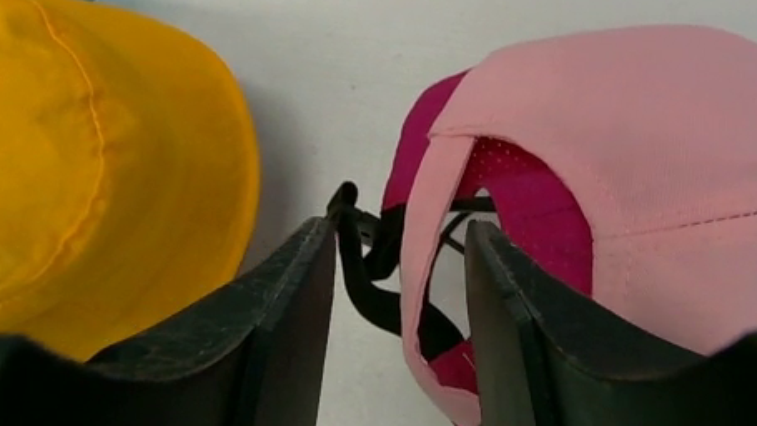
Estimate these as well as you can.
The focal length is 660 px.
Which way, right or left in the camera's view, would the light pink cap at (x=744, y=207) move if kicked on the side turned away from the yellow-orange bucket hat at (x=64, y=153)?
[a] left [b] right
[a] left

If this image were rotated 180 degrees, which side of the light pink cap at (x=744, y=207) would the gripper be on, left or right?
[a] right [b] left
[a] right

